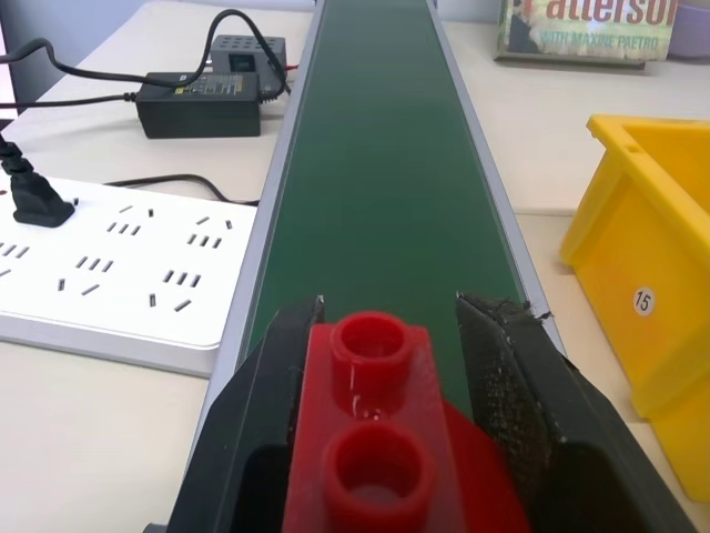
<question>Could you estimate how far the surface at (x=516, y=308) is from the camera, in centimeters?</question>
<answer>8.6 cm or so.</answer>
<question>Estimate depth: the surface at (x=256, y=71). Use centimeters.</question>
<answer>Its depth is about 38.6 cm.</answer>
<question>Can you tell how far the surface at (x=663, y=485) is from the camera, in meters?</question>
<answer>Depth: 0.059 m.</answer>
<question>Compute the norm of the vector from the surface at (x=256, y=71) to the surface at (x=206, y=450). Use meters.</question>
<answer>approx 0.388 m</answer>
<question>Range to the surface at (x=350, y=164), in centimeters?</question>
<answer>I'd say 20.6 cm.</answer>
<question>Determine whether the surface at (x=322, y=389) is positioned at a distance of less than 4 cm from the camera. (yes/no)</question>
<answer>No.</answer>
